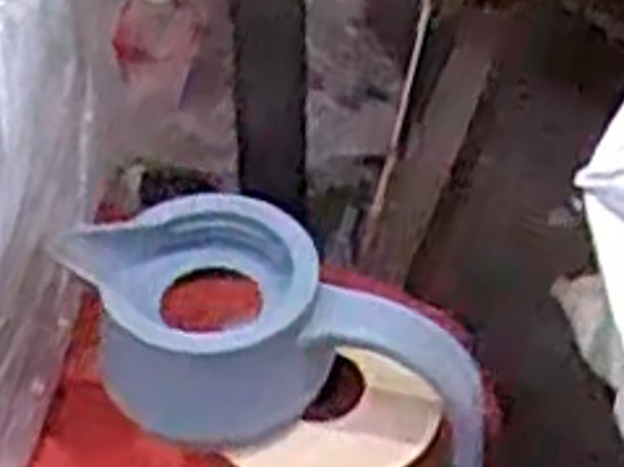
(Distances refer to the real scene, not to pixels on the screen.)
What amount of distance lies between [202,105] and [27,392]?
0.676 meters

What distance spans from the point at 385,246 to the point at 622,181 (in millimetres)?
609

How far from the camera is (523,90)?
1273 mm

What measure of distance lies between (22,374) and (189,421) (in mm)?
80

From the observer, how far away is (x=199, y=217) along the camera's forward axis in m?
0.619

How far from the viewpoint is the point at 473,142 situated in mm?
1278

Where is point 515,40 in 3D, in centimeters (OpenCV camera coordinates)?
(16.9, -16.2, 127.8)

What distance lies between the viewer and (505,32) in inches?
49.90

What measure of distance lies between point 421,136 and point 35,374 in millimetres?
697

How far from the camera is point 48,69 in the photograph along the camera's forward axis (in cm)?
58.5

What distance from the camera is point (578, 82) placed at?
128.1 cm

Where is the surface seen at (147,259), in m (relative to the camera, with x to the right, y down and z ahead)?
(-0.067, 0.011, 0.615)

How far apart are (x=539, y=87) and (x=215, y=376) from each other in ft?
2.428

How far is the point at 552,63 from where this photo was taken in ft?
4.181

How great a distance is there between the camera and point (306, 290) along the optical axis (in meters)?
0.601

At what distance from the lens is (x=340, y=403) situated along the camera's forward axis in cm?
61.8

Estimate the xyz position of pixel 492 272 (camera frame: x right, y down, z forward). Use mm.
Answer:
(150, 33, 1289)
